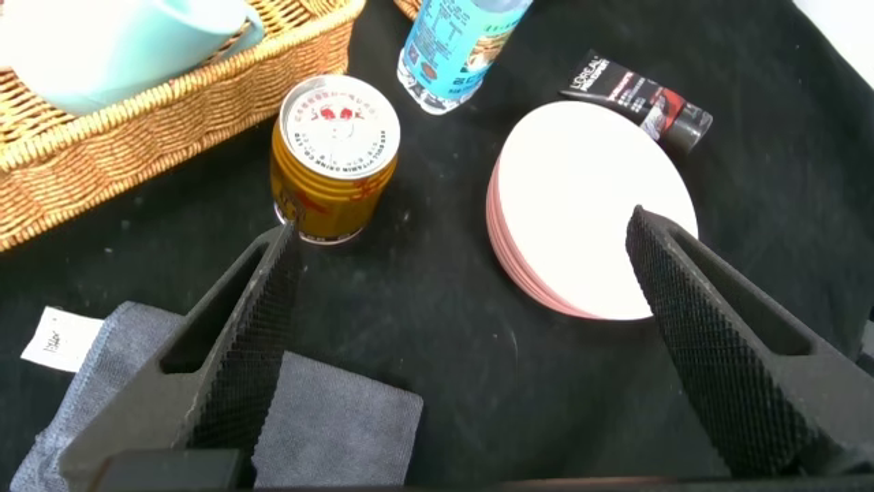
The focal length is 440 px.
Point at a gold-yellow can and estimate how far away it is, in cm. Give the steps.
Position in the image: (337, 127)
Edge pixels: (271, 152), (395, 167)
Apparent size = √((395 − 271)² + (167 − 152)²) = 125 px
True size ≈ 6.2 cm
Depth = focal length × true size / apparent size = 440 × 6.2 / 125 = 21.8 cm
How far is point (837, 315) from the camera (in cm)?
41.8
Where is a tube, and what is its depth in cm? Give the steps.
Position in the image: (608, 86)
Edge pixels: (577, 72), (702, 137)
Apparent size = √((702 − 577)² + (137 − 72)²) = 141 px
True size ≈ 12.0 cm
Depth = focal length × true size / apparent size = 440 × 12.0 / 141 = 37.4 cm
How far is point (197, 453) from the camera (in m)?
0.059
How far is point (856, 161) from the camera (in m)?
0.514
